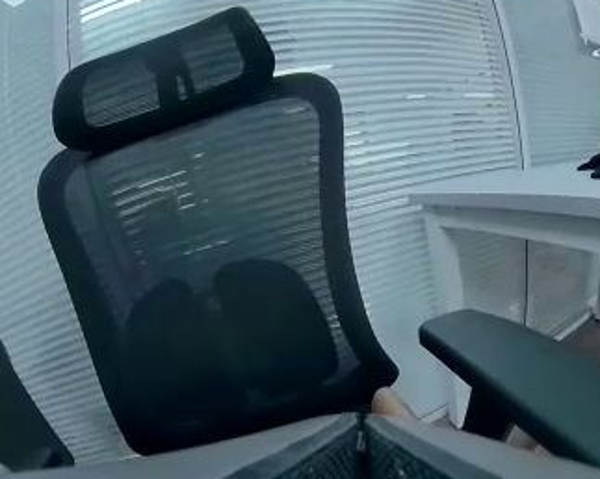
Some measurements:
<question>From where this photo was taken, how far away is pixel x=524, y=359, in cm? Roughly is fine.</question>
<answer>16</answer>
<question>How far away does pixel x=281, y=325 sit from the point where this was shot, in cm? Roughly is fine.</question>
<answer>40</answer>
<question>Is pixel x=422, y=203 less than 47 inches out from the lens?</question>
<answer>yes</answer>
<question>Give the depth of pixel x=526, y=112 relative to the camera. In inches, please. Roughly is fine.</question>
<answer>25</answer>
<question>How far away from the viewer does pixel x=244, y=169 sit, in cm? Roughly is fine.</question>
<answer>42</answer>
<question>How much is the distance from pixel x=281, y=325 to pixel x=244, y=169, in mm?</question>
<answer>237</answer>
